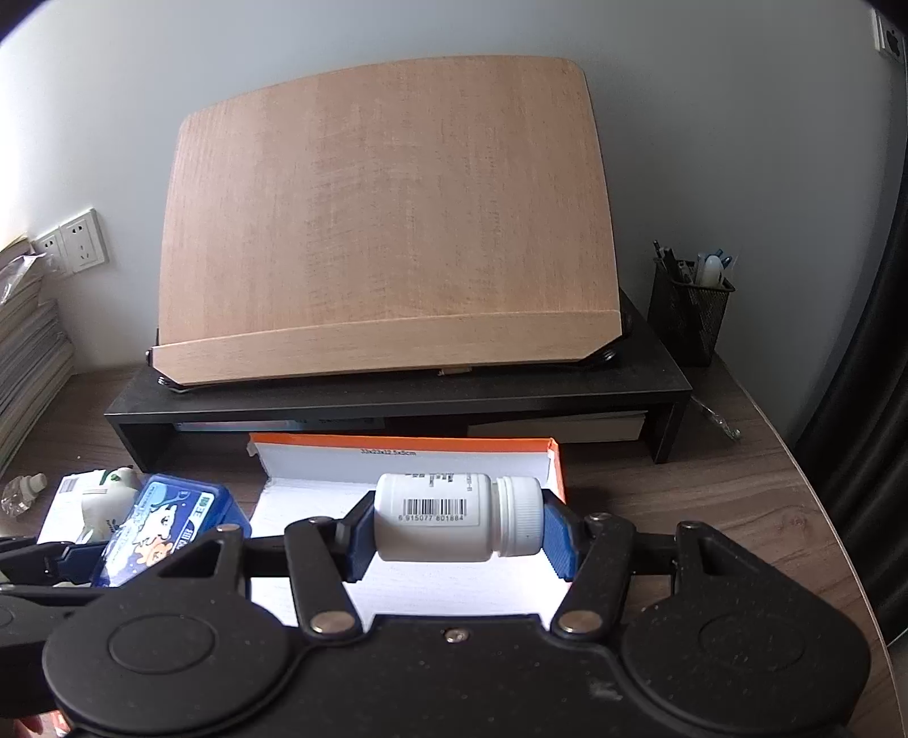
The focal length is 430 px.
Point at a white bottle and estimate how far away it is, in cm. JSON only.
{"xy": [427, 516], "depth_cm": 12.1}
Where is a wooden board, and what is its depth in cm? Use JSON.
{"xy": [345, 206], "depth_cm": 29.5}
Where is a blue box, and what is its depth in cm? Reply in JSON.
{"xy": [171, 511], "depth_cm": 15.5}
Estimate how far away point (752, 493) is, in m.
0.280
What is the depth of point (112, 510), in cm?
24.9
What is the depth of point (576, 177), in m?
0.288
